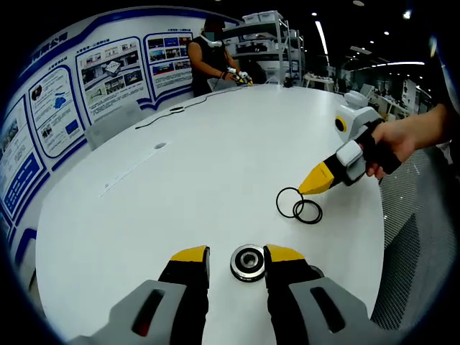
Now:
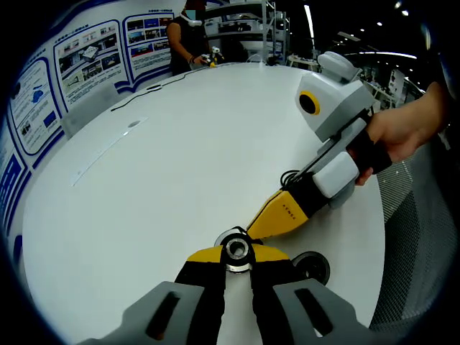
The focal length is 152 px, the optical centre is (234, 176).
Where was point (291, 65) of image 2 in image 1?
[308, 84]
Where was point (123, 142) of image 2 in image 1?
[151, 162]
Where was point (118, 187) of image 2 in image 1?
[148, 204]
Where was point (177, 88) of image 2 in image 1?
[202, 110]
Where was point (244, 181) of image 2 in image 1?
[262, 205]
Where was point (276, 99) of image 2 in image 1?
[293, 125]
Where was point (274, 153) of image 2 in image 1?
[289, 180]
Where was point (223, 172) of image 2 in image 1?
[245, 196]
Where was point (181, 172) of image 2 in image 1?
[208, 194]
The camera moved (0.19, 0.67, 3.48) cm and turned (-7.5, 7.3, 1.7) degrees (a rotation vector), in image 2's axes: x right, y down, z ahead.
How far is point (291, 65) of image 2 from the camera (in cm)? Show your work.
Match in image 1: (308, 84)
Lens distortion: too large to triangulate
Depth by eye ≈ 399.9 cm
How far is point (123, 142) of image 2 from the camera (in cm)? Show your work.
Match in image 1: (151, 162)
Lens distortion: too large to triangulate
Depth by eye ≈ 29.5 cm
